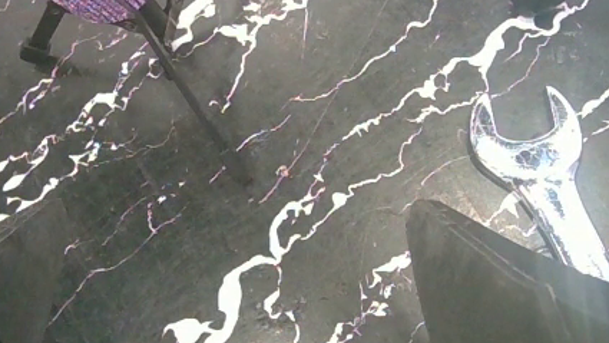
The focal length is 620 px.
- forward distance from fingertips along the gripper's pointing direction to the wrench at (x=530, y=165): 8.2 centimetres
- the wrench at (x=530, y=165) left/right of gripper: right
